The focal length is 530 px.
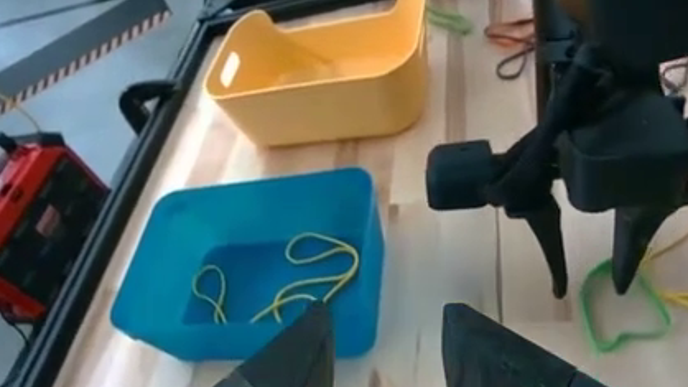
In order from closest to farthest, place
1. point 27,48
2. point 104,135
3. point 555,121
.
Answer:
point 555,121 < point 104,135 < point 27,48

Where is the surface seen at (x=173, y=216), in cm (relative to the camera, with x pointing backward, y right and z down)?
(-44.1, -14.2, 2.0)

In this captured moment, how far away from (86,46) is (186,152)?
9.082ft

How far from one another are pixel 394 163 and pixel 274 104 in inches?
4.68

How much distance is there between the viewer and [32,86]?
283.6cm

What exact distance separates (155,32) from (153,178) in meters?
2.504

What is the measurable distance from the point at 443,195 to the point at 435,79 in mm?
257

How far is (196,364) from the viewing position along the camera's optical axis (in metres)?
0.399

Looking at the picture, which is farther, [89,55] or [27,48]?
[27,48]

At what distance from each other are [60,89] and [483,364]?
3.054m

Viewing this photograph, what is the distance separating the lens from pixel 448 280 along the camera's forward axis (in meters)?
0.382

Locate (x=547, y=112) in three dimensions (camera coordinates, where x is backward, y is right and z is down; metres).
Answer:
(-0.264, 0.099, -0.039)

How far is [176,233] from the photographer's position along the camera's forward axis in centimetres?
44.5

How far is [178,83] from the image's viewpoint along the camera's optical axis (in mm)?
648

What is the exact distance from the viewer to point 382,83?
17.38 inches

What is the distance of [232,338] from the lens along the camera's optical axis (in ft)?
1.152

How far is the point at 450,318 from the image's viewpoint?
0.321 feet

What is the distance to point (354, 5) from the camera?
67.1cm

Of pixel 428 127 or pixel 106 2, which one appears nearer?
pixel 428 127

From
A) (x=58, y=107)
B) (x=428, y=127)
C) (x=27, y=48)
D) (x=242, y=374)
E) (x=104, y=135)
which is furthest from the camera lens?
(x=27, y=48)

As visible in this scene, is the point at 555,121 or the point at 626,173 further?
the point at 555,121

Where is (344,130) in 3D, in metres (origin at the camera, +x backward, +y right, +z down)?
(-0.499, 0.000, -0.057)

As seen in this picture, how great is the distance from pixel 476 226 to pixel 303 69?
0.291 meters
